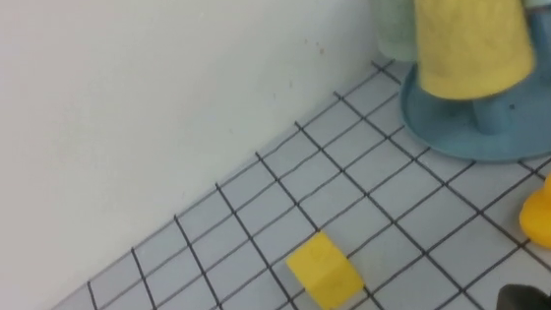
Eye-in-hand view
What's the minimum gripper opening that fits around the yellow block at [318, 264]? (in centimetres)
3
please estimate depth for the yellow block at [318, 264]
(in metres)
0.40
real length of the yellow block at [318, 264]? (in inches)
2
